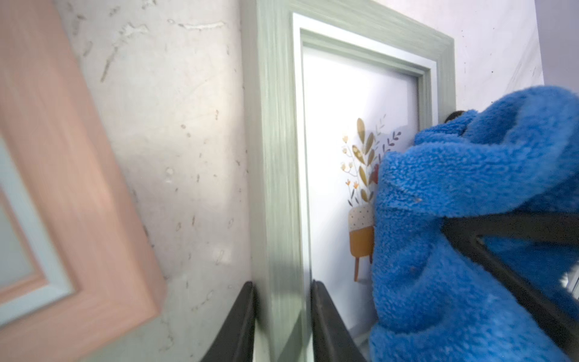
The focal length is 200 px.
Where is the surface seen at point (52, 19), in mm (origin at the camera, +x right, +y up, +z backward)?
(-75, 47, -64)

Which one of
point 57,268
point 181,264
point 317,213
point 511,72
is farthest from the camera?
point 511,72

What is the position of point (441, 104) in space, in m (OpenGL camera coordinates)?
(0.118, 0.053, -0.154)

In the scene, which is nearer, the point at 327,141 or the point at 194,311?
the point at 194,311

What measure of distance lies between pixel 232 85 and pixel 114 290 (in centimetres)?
8.4

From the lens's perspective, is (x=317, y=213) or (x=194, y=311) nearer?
(x=194, y=311)

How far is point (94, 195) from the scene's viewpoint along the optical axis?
63 mm

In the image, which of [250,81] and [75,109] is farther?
[250,81]

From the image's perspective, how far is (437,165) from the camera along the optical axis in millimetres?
88

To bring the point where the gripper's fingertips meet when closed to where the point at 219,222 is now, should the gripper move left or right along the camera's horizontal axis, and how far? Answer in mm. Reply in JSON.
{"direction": "left", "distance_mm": 30}

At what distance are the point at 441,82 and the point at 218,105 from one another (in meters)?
0.165

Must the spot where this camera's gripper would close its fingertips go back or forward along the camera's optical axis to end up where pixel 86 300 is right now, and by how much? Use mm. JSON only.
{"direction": "back", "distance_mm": 31}

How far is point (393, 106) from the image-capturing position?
5.43 inches

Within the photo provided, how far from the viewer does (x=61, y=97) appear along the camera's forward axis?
0.060 metres

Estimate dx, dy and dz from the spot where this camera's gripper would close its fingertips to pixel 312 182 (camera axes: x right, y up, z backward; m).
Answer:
(0.014, 0.048, -0.014)

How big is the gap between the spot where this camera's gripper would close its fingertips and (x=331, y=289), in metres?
0.038

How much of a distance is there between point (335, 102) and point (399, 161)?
46 mm

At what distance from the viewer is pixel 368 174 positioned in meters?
0.126

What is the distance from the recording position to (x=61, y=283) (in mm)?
62

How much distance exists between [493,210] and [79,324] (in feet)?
0.508

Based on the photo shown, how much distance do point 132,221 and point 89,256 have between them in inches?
0.55

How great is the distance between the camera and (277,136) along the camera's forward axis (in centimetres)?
9.3

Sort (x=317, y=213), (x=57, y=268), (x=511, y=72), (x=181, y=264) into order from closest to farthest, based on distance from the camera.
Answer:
(x=57, y=268) → (x=181, y=264) → (x=317, y=213) → (x=511, y=72)

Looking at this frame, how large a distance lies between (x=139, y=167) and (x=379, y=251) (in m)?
0.130

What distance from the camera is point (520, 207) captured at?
8.3 centimetres

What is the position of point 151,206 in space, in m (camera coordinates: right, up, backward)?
(-0.053, -0.010, -0.080)

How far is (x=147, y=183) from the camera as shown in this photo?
0.259ft
